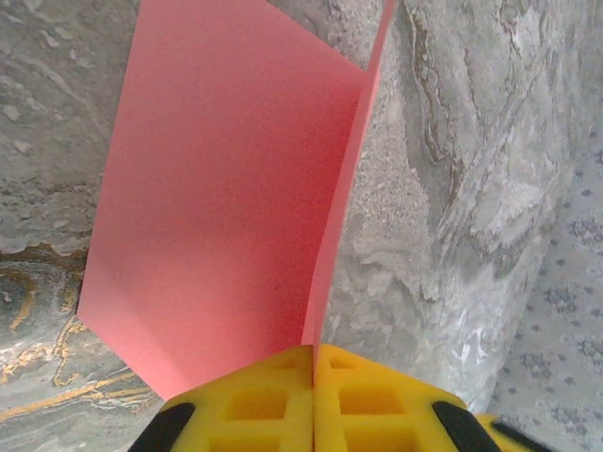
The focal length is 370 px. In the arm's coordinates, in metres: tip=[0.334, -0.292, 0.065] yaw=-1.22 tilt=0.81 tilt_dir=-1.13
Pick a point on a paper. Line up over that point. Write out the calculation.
Paper: at (237, 131)
Spot straight below the gripper: (216, 299)
Gap right in the image ≈ 0.013 m
Gap up in the image ≈ 0.053 m
Image right, in the arm's axes = (cos(yaw), sin(yaw)) = (cos(-1.22), sin(-1.22)) = (0.344, -0.939)
Image up, in the arm's axes = (-sin(yaw), cos(yaw)) = (0.939, 0.344)
Move = gap right × image right + gap up × image up = 0.013 × (0.344, -0.939) + 0.053 × (0.939, 0.344) = (0.054, 0.006) m
Goal = tip + move = (0.334, -0.292) + (0.054, 0.006) = (0.388, -0.286) m
Length of the move = √(0.054² + 0.006²) = 0.054 m
Lined up before the move (within 0.02 m)? 0.054 ≥ 0.02, so no
